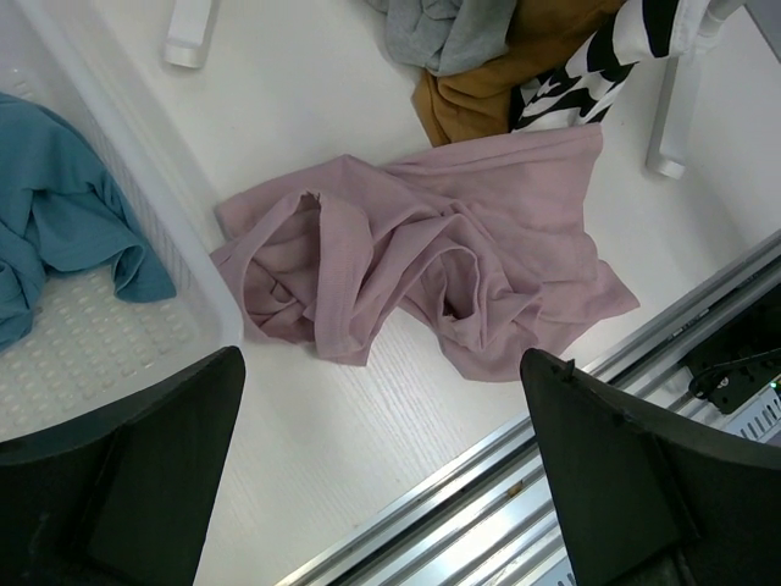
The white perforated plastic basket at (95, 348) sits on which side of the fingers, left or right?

Left

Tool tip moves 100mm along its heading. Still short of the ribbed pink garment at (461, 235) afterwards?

Yes

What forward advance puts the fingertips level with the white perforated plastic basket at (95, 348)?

Roughly 12.6cm

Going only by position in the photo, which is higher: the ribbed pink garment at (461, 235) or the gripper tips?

The ribbed pink garment at (461, 235)

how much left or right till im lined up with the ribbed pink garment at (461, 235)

Right: 5.8cm

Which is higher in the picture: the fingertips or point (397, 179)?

Point (397, 179)

